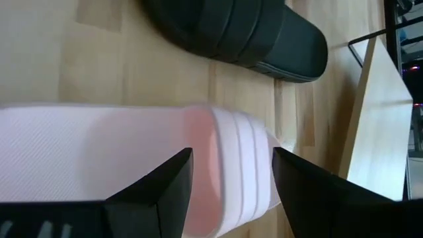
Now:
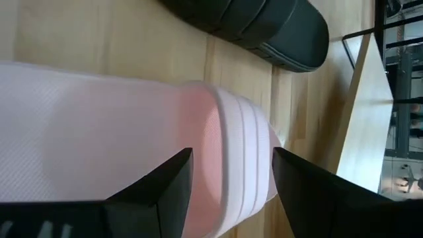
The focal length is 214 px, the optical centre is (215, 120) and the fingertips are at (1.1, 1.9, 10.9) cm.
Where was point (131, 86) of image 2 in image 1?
[145, 110]
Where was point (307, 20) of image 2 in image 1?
[302, 33]
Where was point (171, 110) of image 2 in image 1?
[179, 128]
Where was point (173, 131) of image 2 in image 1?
[182, 145]
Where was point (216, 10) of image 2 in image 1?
[211, 40]
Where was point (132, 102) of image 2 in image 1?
[147, 123]
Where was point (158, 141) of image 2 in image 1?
[170, 154]
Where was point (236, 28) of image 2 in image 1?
[231, 53]
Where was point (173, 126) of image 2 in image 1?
[182, 141]
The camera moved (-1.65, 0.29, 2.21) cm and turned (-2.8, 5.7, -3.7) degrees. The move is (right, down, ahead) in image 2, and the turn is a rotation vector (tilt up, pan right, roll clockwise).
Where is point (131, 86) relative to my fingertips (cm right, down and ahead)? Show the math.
Same point in image 1: (145, 110)
Lens distortion: small, but there's too little parallax to triangulate reliably
Depth ≈ 13.0 cm
Right of the camera = (x − centre x) × depth ÷ focal length = (131 − 215) × 13.0 ÷ 214 = -5.1 cm
Down from the camera = (y − centre y) × depth ÷ focal length = (86 − 120) × 13.0 ÷ 214 = -2.1 cm
Offset = (right, down, depth) − fingertips = (-5.1, -2.1, 13.0) − (1.1, 1.9, 10.9) = (-6.2, -4.0, 2.1) cm
Between the fingers? no
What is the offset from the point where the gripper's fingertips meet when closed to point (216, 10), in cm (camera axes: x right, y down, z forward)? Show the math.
Same point in image 1: (211, 40)
Lens distortion: small
Corrected for the turn = (211, 40) rotated by (2.8, -5.7, 3.7) degrees = (195, 27)
Disparity in x = 195 − 216 = -21 px
Pixels from centre = 195 − 215 = -20 px
Depth = (focal length × move right − pixels from centre × move ahead) ÷ disparity = (214 × (-1.65) − (-20) × 2.21) ÷ (-21) = (-353.1 − (-44.2)) ÷ (-21) = -308.9 ÷ (-21) = 14.7 cm
Right of the camera = (x − centre x) × depth ÷ focal length = (216 − 215) × 14.7 ÷ 214 = 0.1 cm
Down from the camera = (y − centre y) × depth ÷ focal length = (10 − 120) × 14.7 ÷ 214 = -7.6 cm
Offset = (right, down, depth) − fingertips = (0.1, -7.6, 14.7) − (1.1, 1.9, 10.9) = (-1.0, -9.5, 3.8) cm
Between the fingers? no
